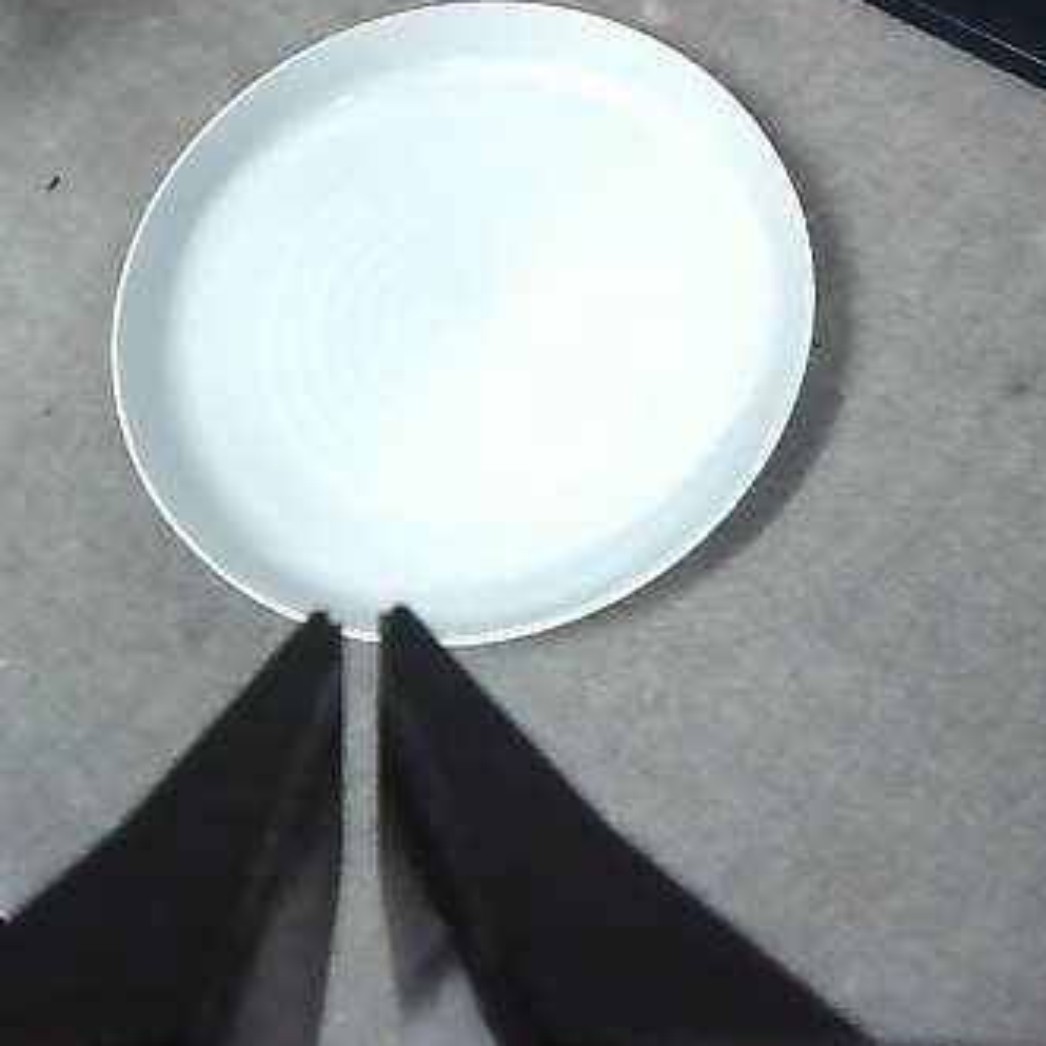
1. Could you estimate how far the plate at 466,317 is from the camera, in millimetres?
Approximately 387 millimetres.
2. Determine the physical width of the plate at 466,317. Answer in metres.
Roughly 0.184 metres.
